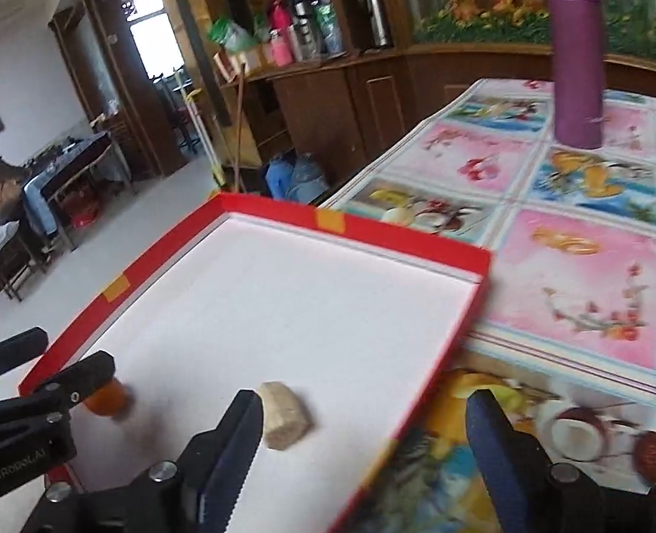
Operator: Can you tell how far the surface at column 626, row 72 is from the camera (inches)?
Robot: Around 31.3 inches.
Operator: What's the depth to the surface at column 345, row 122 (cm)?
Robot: The depth is 150.6 centimetres.
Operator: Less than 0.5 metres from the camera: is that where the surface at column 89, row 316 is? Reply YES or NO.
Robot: YES.
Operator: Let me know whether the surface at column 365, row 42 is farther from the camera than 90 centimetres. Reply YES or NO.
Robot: YES.
